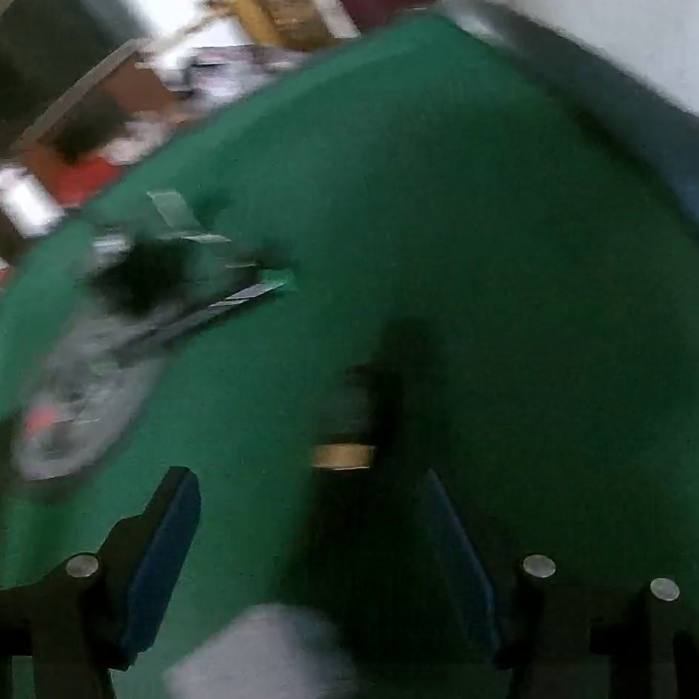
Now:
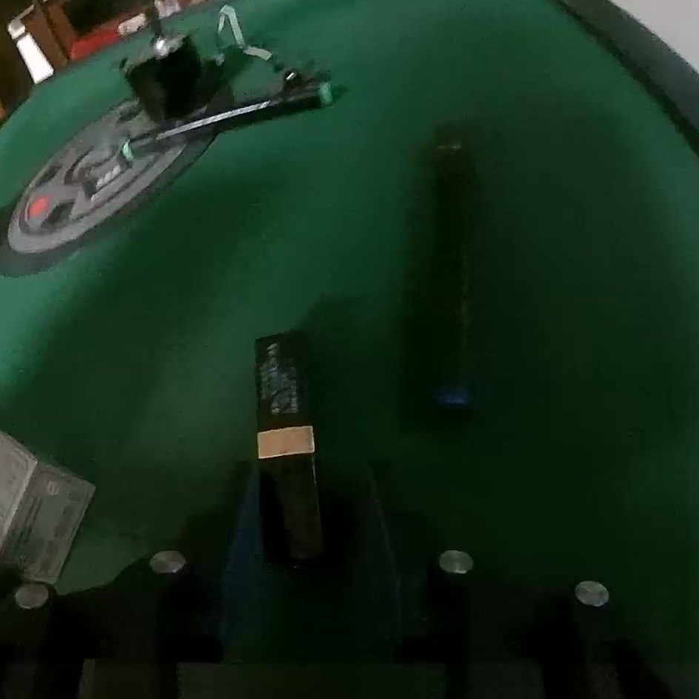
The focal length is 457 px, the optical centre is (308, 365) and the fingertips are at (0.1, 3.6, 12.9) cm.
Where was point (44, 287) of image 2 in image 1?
[64, 517]
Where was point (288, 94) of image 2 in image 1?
[246, 290]
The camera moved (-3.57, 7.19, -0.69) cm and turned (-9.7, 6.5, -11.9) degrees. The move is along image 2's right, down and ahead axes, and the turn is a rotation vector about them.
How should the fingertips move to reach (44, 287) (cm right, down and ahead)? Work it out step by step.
Match in image 1: (64, 517)
Lens distortion: too large to triangulate
Estimated depth ≈ 24.5 cm
Right of the camera ≈ -16.3 cm
Down from the camera ≈ -4.8 cm
Offset = (right, down, depth) - fingertips = (-16.3, -4.8, 24.5) - (0.1, 3.6, 12.9) = (-16.4, -8.4, 11.6) cm
Would the fingertips close on that exact spot? no
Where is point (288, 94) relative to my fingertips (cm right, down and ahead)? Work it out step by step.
Match in image 1: (246, 290)
Lens distortion: too large to triangulate
Estimated depth ≈ 24.5 cm
Right of the camera ≈ -1.2 cm
Down from the camera ≈ -16.6 cm
Offset = (right, down, depth) - fingertips = (-1.2, -16.6, 24.5) - (0.1, 3.6, 12.9) = (-1.3, -20.2, 11.6) cm
Would the fingertips close on that exact spot? no
